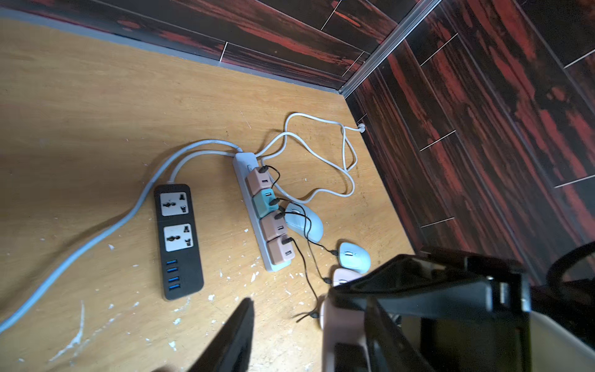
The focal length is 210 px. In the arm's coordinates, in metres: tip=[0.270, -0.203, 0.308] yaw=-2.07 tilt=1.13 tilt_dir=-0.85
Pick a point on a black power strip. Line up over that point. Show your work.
Black power strip: at (176, 226)
Going straight down, the gripper lands at: (184, 319)
Offset right in the image ≈ -0.046 m
Offset up in the image ≈ 0.109 m
Image right, in the arm's axes = (cos(yaw), sin(yaw)) = (cos(-2.07), sin(-2.07)) = (-0.479, -0.878)
Image up, in the arm's axes = (-sin(yaw), cos(yaw)) = (0.878, -0.479)
Move = offset right × image right + offset up × image up = -0.046 × (-0.479, -0.878) + 0.109 × (0.878, -0.479) = (0.118, -0.012) m
Goal = tip + move = (0.270, -0.203) + (0.118, -0.012) = (0.388, -0.215) m
Length of the move = √(0.118² + (-0.012)²) = 0.119 m
Lined up before moving (within 0.02 m)? 0.119 ≥ 0.02, so no
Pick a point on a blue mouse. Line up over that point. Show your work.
Blue mouse: at (354, 257)
Going straight down, the gripper lands at: (184, 319)
Offset right in the image ≈ 0.331 m
Offset up in the image ≈ 0.121 m
Image right, in the arm's axes = (cos(yaw), sin(yaw)) = (cos(-2.07), sin(-2.07)) = (-0.479, -0.878)
Image up, in the arm's axes = (-sin(yaw), cos(yaw)) = (0.878, -0.479)
Move = offset right × image right + offset up × image up = 0.331 × (-0.479, -0.878) + 0.121 × (0.878, -0.479) = (-0.052, -0.349) m
Goal = tip + move = (0.270, -0.203) + (-0.052, -0.349) = (0.218, -0.552) m
Length of the move = √((-0.052)² + (-0.349)²) = 0.353 m
Lined up before moving (within 0.02 m)? 0.353 ≥ 0.02, so no
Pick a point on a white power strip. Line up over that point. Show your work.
White power strip: at (244, 160)
Going straight down, the gripper lands at: (184, 319)
Offset right in the image ≈ 0.036 m
Offset up in the image ≈ 0.261 m
Image right, in the arm's axes = (cos(yaw), sin(yaw)) = (cos(-2.07), sin(-2.07)) = (-0.479, -0.878)
Image up, in the arm's axes = (-sin(yaw), cos(yaw)) = (0.878, -0.479)
Move = offset right × image right + offset up × image up = 0.036 × (-0.479, -0.878) + 0.261 × (0.878, -0.479) = (0.212, -0.157) m
Goal = tip + move = (0.270, -0.203) + (0.212, -0.157) = (0.482, -0.360) m
Length of the move = √(0.212² + (-0.157)²) = 0.264 m
Lined up before moving (within 0.02 m)? 0.264 ≥ 0.02, so no
